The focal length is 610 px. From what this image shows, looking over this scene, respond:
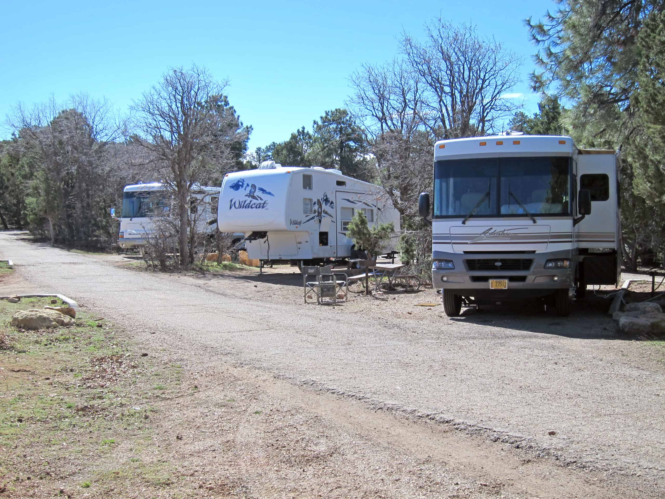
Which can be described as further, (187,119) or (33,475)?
(187,119)

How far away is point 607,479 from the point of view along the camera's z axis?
3.82m

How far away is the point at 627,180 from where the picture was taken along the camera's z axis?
16.7m

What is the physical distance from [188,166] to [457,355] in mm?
16217

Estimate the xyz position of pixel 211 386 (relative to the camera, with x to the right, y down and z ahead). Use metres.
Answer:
(-1.21, 1.37, 6.12)

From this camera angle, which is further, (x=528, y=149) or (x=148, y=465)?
(x=528, y=149)

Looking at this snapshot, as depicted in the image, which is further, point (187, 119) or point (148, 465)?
point (187, 119)

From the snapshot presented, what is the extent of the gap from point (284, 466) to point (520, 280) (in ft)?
22.0

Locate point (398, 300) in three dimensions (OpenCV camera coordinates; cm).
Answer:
(146, 111, 1341)

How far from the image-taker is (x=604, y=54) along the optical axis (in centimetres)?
1301

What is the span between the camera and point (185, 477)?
154 inches

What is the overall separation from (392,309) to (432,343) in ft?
12.1

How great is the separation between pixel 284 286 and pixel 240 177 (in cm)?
443

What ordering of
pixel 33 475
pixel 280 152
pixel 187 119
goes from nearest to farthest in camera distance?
pixel 33 475, pixel 187 119, pixel 280 152

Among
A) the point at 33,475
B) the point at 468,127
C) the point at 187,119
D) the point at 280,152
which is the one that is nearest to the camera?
the point at 33,475

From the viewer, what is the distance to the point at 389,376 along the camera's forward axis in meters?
6.41

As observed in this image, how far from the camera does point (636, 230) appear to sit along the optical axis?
19.4 metres

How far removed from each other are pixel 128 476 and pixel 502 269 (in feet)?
24.0

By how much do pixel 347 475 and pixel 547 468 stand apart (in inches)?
51.6

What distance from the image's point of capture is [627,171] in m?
16.1

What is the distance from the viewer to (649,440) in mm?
4426

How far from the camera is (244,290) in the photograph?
1584 cm

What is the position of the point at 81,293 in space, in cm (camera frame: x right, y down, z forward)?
(-545, 96, 1330)
